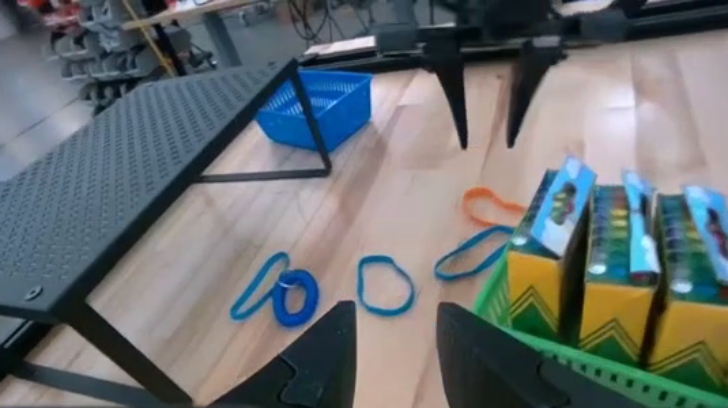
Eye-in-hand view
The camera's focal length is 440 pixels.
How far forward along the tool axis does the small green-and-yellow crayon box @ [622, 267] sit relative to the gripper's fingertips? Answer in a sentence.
The small green-and-yellow crayon box @ [622, 267] is 85 millimeters ahead.

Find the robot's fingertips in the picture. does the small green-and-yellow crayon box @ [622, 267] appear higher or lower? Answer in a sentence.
In the picture, the small green-and-yellow crayon box @ [622, 267] appears higher than the robot's fingertips.

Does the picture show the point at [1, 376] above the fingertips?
No.

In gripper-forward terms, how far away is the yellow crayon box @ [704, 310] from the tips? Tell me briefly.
61 millimeters.

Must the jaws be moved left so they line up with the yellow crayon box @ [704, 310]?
No

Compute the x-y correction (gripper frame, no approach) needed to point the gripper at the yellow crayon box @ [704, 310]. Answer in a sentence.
To center the yellow crayon box @ [704, 310] on the tool axis, the gripper moves 129 millimeters right and 28 millimeters down.

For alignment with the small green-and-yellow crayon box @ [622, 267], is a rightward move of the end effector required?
Yes

